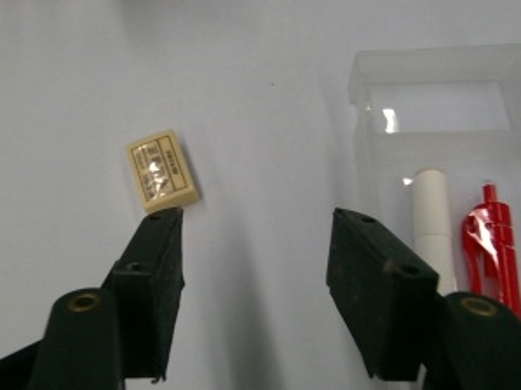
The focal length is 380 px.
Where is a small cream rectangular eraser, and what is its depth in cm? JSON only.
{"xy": [164, 173], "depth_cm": 15.9}
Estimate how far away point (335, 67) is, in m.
0.187
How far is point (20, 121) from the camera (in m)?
0.195
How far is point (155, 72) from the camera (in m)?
0.198
